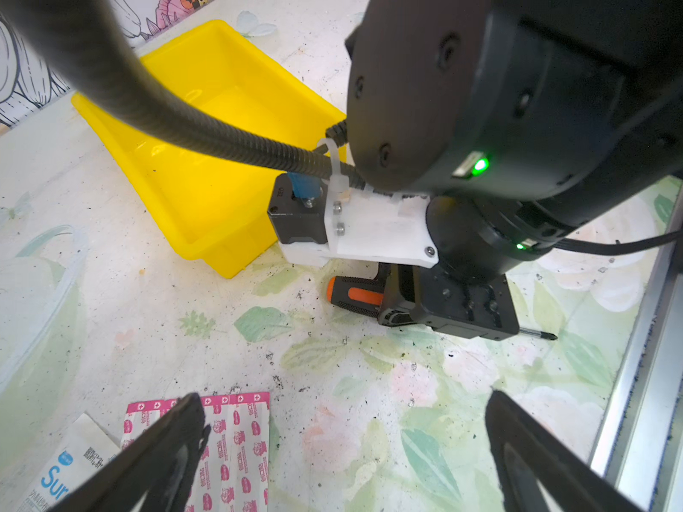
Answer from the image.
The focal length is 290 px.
Which way and how far, horizontally and vertically, to line the fingers up with the packet near (235, 443), in centimeters? Return JSON. Use signs: + is right and down.
Answer:
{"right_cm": -8.6, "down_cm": 14.0}
What is the remaining forward travel for the fingers to reach the packet near (235, 443), in centimeters? Return JSON.
Answer:
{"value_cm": 7.7}
